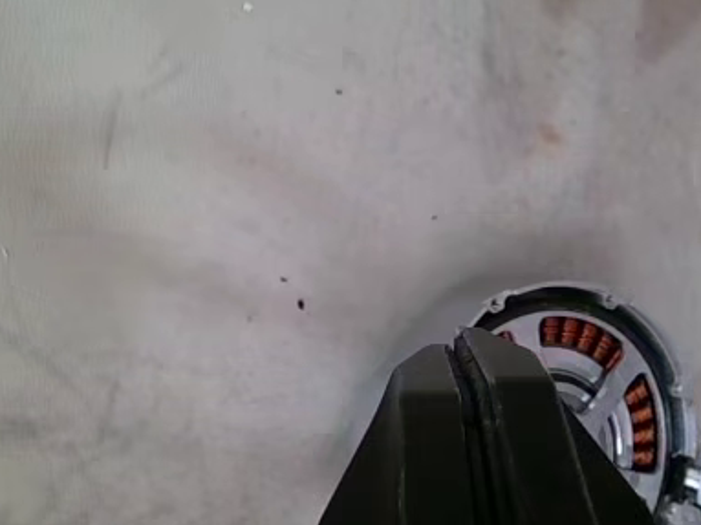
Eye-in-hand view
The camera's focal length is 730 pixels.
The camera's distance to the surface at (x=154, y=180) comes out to 16.9 cm.
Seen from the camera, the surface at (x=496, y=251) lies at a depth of 19.8 cm.
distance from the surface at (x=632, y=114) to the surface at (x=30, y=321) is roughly 17.1 cm
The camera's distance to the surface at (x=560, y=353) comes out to 17.0 cm.
